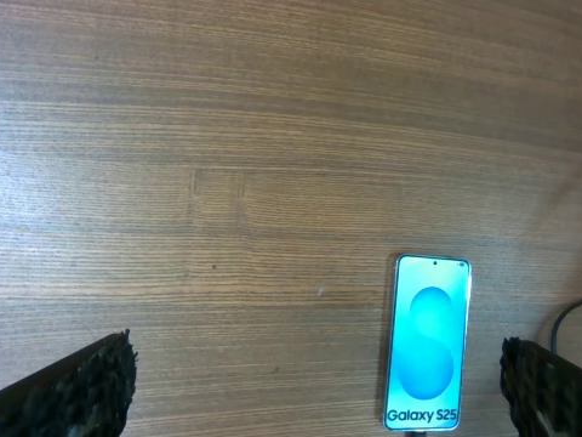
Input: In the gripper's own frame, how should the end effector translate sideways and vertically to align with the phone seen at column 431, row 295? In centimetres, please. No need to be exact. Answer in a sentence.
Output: It's 9 centimeters right and 13 centimeters down in the gripper's frame.
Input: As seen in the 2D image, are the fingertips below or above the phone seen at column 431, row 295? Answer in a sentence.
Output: The fingertips appear below the phone seen at column 431, row 295 in the 2D image.
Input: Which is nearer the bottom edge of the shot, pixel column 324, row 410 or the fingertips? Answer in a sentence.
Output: Pixel column 324, row 410 is nearer the bottom of the shot than the fingertips.
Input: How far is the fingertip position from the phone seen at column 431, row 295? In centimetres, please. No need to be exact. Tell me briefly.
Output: Something like 26 centimeters.
